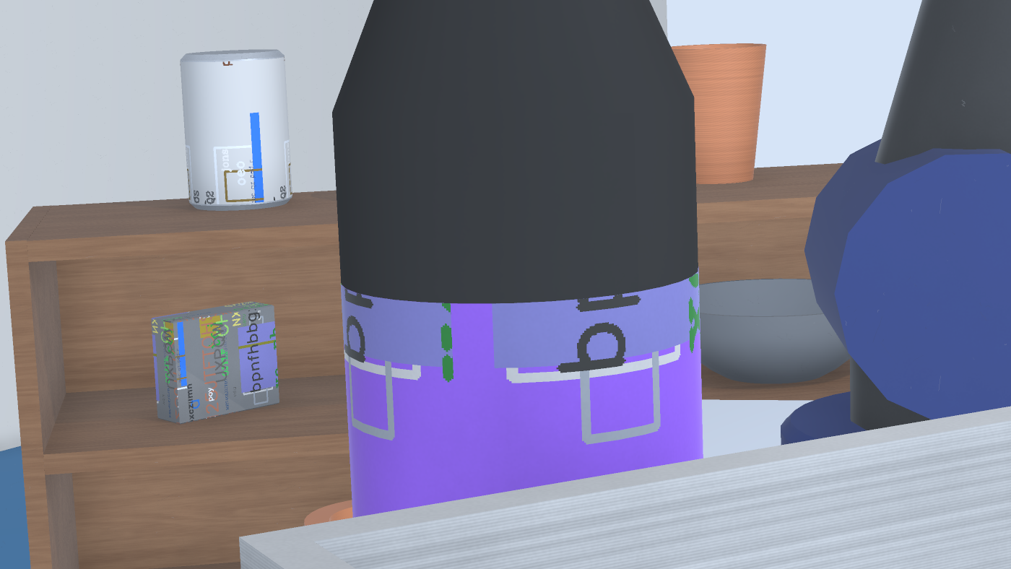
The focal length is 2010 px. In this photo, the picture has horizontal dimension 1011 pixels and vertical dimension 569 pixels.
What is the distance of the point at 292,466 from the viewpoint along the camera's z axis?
1.548 metres

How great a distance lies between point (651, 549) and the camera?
371 millimetres

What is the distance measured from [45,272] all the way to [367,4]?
3275mm

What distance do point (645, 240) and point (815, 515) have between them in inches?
2.48

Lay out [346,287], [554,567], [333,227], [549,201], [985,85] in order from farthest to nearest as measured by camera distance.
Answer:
1. [333,227]
2. [985,85]
3. [346,287]
4. [549,201]
5. [554,567]

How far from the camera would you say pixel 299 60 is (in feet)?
14.600

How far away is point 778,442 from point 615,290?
513 millimetres

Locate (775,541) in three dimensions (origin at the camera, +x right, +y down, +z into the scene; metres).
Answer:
(0.052, 0.049, 0.384)

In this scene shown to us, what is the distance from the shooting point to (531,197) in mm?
387

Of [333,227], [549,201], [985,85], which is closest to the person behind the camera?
[549,201]

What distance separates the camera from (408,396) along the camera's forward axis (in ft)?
1.317

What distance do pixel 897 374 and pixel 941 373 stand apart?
16 mm

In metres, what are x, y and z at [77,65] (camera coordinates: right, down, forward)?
(-0.840, -0.430, 3.946)

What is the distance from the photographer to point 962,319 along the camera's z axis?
717 millimetres

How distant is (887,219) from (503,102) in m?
0.355

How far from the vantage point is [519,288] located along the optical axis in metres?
0.390

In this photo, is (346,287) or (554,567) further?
(346,287)

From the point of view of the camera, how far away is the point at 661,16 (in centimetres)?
561.2

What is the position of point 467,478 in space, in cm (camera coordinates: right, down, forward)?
(-0.8, 3.8, 39.8)

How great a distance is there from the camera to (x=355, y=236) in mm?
408

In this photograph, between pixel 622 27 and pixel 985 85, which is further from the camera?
pixel 985 85

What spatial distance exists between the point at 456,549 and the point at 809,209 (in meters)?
1.043

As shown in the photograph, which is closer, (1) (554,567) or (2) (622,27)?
(1) (554,567)
